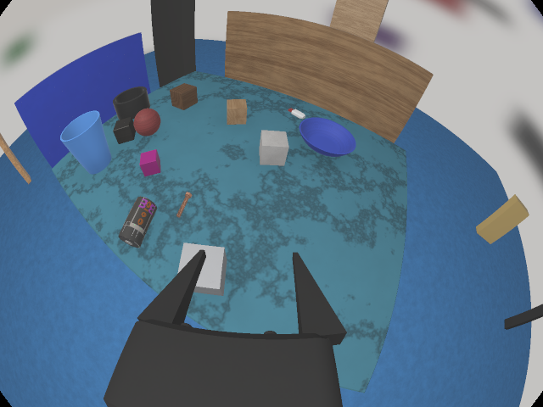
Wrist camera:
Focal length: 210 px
**Question:** Who is nearer to the camera, the bolt at (184, 203) or the bowl at (327, 136)?
**Answer:** The bolt, by the look of it.

**Question:** whether the ball at (147, 122) is farther from the viewer than the cube at (209, 269)
Return a boolean.
**Answer:** True

**Question:** Okay, the block at (273, 147) versus the battery at (137, 222): which one's closer to the camera?
**Answer:** It looks like the battery is nearer.

**Question:** How far does the spot at (254, 24) lie from the point of view of this shot? Give it in centimetres.
**Answer:** 51.9 centimetres, roughly.

**Question:** Tell me which of the spot at (424, 374) and the spot at (283, 46) is more distant from the lens.
**Answer:** The spot at (424, 374) is further.

**Question:** What is the depth value of the spot at (279, 73)? Give it in centimetres.
**Answer:** It's roughly 63.9 centimetres from the lens.

**Question:** Is the distance from the camera to the spot at (422, 87) greater than the distance to the spot at (477, 246)? Return a boolean.
**Answer:** False

